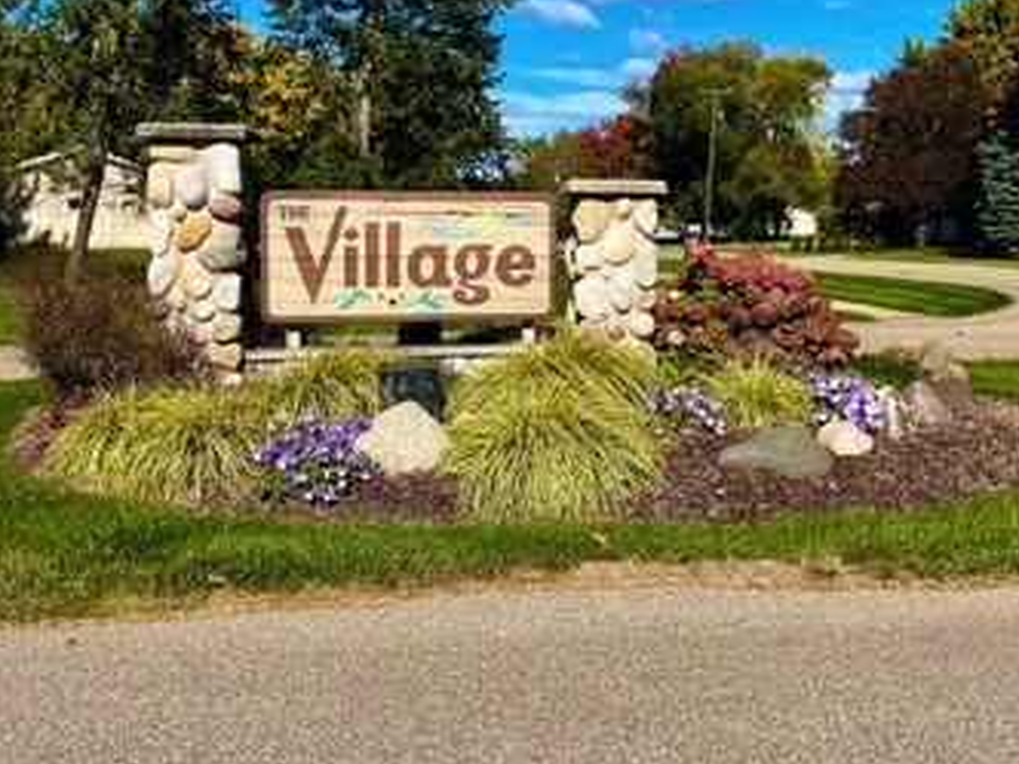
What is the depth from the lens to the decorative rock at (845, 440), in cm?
653.9
